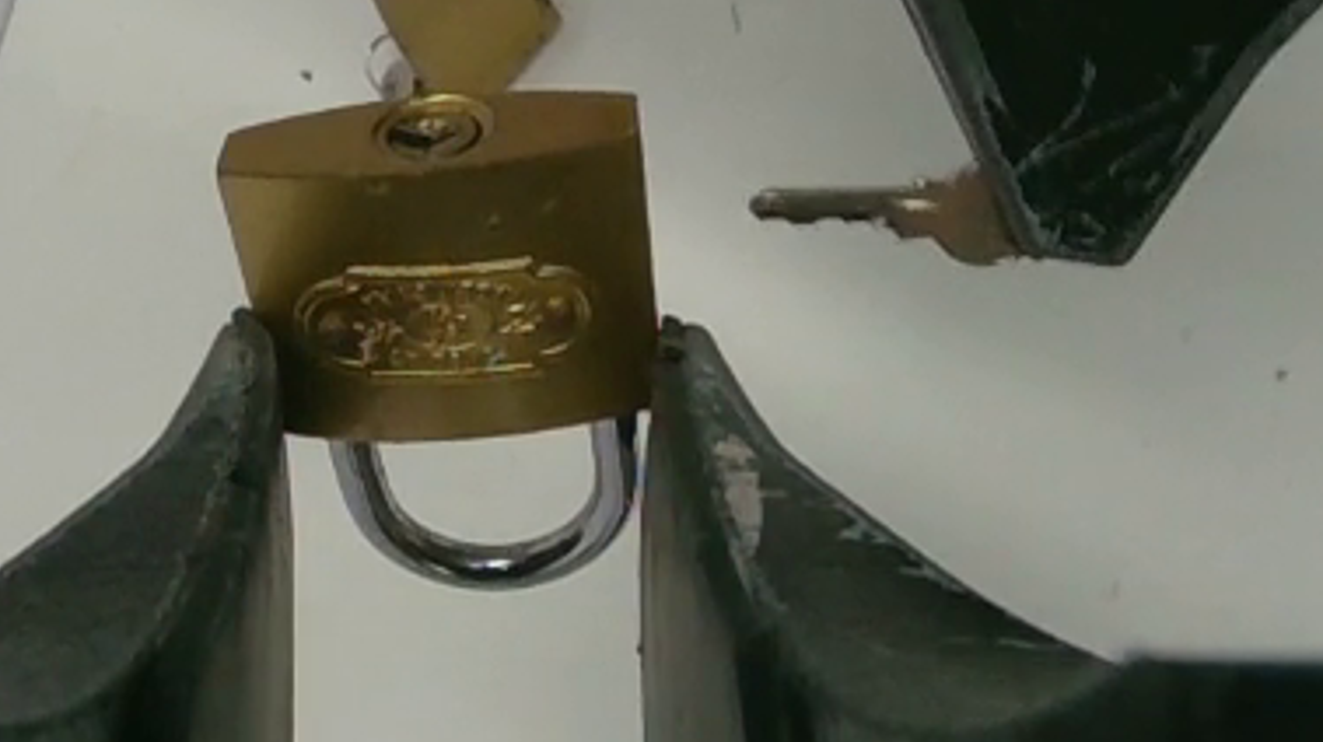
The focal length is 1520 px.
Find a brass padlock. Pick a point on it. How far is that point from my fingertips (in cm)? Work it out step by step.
Where the fingertips would meet: pixel (483, 353), depth: about 14.9 cm
Brass padlock: pixel (442, 246), depth: about 12.8 cm
Ahead = object depth - fingertip depth = 12.8 - 14.9 = -2.1 cm
Right of the fingertips: about -0.3 cm
Down from the fingertips: about -1.2 cm
Distance = sqrt(ahead^2 + right^2 + down^2) = sqrt((-2.1)^2 + (-0.3)^2 + (-1.2)^2) = 2.4 cm
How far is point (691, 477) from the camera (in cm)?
10.8
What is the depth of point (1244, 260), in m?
0.358
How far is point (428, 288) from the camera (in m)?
0.131
